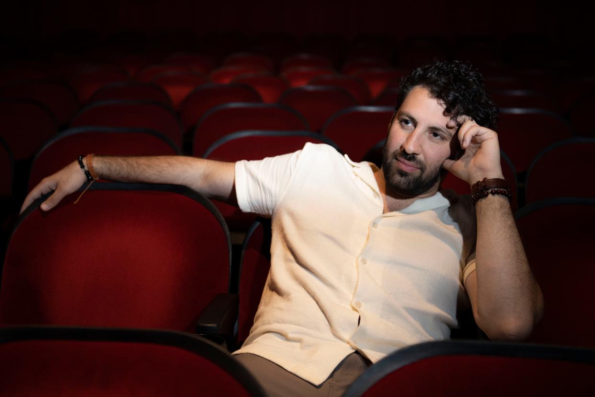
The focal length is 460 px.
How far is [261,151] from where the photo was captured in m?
1.77

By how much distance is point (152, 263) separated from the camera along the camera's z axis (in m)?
1.25

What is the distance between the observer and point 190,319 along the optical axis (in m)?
1.26

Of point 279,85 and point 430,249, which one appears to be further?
point 279,85

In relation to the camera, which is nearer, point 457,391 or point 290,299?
point 457,391

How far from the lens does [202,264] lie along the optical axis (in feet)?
4.13

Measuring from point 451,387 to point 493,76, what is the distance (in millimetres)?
3976

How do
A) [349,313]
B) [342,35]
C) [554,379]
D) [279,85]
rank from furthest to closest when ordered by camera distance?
1. [342,35]
2. [279,85]
3. [349,313]
4. [554,379]

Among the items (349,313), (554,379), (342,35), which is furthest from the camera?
(342,35)

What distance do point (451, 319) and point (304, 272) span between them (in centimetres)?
39

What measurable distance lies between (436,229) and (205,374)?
763mm

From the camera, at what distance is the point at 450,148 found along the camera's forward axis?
4.32 feet

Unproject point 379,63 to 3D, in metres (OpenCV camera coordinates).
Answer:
(0.93, -1.54, 5.25)

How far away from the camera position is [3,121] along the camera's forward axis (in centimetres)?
225

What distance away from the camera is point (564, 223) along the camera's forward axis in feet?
4.00

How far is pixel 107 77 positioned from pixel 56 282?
3.07 metres

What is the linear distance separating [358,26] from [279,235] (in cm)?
784

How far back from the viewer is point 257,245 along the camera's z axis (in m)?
1.36

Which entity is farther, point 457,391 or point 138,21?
point 138,21

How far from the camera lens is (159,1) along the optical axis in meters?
8.35

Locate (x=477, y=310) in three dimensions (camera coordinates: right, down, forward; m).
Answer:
(0.44, 0.27, 1.12)

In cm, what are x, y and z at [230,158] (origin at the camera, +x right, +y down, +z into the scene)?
(-26, -15, 176)

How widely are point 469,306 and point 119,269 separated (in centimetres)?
94
